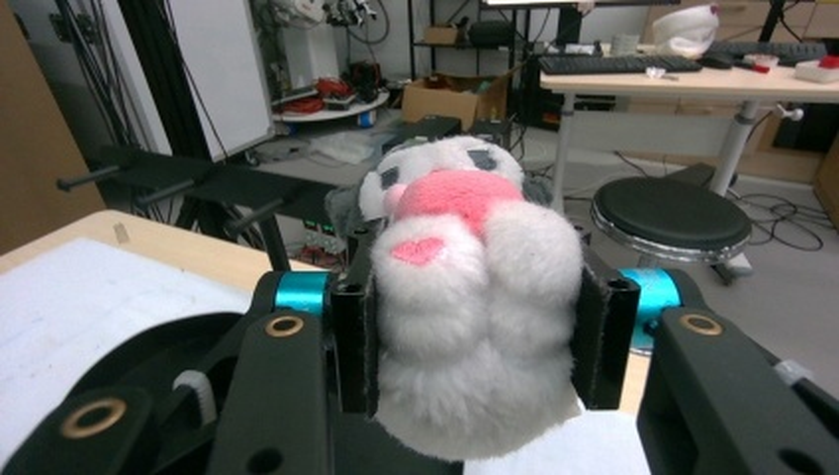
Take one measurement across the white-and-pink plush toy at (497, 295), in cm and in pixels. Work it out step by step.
Physical span: about 3.9 cm
Opposite edges: (378, 305), (579, 289)
Apparent span = sqrt((579 - 378)^2 + (305 - 289)^2) = 202 px
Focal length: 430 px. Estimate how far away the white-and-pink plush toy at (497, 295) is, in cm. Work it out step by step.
Distance = focal length * physical span / apparent span = 430 * 3.9 / 202 = 8.3 cm
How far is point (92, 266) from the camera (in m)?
0.50
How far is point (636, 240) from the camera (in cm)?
87.8
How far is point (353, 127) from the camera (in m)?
2.86
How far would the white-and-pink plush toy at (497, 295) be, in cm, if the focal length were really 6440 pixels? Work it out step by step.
Distance = focal length * physical span / apparent span = 6440 * 3.9 / 202 = 124.3 cm
